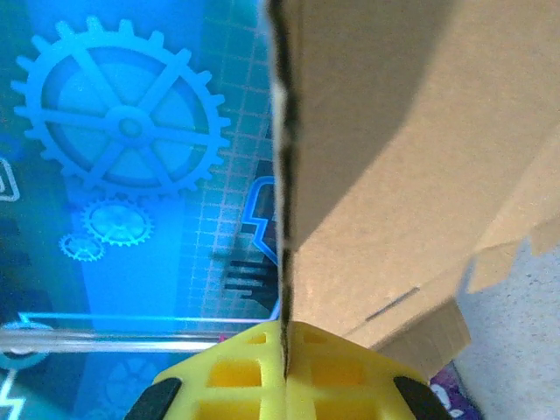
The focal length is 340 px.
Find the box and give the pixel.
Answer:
(411,131)

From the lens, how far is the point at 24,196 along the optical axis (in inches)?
21.96

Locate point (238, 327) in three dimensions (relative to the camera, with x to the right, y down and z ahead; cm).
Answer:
(-11.7, 31.1, 93.1)

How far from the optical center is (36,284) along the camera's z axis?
717 mm

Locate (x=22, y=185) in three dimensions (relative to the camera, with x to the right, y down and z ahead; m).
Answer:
(-0.415, -0.046, 0.543)

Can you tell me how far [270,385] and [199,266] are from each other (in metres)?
0.699

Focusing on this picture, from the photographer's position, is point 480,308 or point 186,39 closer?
point 186,39

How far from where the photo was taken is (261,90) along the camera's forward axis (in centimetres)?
47.7

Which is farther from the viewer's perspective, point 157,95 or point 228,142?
point 228,142

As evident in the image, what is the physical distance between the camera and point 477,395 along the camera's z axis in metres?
0.450

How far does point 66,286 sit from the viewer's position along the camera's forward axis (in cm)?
73.0

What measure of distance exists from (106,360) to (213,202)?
1.778 feet

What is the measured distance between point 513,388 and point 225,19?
559mm

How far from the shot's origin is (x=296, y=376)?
64 millimetres

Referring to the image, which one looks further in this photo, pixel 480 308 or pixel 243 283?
pixel 243 283

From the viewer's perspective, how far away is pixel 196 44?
1.391 feet

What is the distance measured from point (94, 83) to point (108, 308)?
55.6cm

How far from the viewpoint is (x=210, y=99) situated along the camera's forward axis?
0.478m
